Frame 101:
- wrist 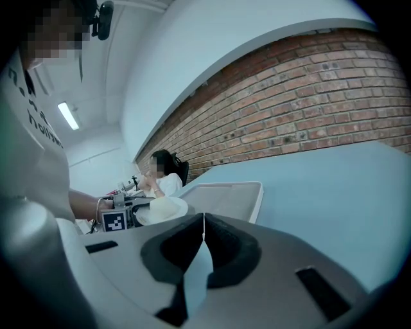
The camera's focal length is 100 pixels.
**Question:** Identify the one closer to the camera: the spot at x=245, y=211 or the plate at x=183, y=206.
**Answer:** spot at x=245, y=211

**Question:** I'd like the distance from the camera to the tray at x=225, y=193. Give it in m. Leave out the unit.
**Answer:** 0.329

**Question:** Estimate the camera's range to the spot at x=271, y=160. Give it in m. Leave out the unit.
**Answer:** 0.494

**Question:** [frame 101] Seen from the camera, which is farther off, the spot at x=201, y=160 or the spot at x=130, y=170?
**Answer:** spot at x=130, y=170

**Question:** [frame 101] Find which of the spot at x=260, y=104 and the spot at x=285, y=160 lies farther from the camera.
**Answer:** spot at x=260, y=104

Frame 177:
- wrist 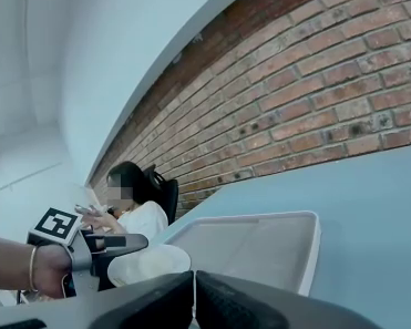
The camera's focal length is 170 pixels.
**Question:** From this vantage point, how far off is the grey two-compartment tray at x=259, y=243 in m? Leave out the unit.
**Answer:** 0.250

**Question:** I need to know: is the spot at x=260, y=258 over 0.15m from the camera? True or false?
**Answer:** true

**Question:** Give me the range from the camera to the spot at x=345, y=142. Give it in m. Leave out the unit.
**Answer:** 0.475

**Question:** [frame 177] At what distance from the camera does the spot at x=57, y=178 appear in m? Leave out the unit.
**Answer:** 2.658

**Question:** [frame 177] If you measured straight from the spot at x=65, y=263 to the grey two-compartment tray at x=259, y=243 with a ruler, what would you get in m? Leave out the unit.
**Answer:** 0.299

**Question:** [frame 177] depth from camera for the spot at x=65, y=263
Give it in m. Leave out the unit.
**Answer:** 0.161

